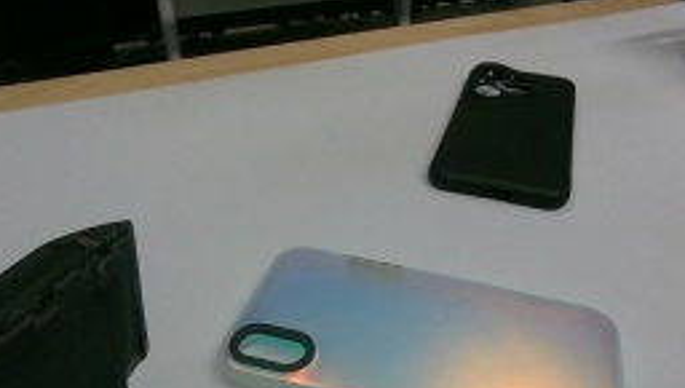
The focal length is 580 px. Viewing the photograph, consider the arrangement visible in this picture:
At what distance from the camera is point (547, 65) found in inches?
18.42

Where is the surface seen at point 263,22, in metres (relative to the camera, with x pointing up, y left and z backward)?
(0.641, 0.293, -2.237)

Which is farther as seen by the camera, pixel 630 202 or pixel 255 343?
pixel 630 202

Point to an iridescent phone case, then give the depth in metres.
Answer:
(429, 354), 0.215 metres

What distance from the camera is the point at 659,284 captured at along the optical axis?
0.26m

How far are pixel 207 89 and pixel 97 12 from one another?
4.443 feet

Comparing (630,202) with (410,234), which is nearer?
(410,234)

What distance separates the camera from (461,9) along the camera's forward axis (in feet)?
8.44

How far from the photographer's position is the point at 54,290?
0.239 ft

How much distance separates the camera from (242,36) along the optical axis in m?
2.22

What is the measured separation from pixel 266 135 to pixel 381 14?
6.457 feet

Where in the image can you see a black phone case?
[504,137]

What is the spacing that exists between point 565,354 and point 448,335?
0.150 ft

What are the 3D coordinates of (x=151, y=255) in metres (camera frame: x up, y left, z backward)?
(-0.029, 0.089, -0.275)

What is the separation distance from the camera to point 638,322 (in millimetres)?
238

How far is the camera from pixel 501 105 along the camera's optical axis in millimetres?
383

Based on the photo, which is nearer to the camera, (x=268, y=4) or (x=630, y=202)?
(x=630, y=202)

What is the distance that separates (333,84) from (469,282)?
0.23 m

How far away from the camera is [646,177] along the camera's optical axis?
1.085ft
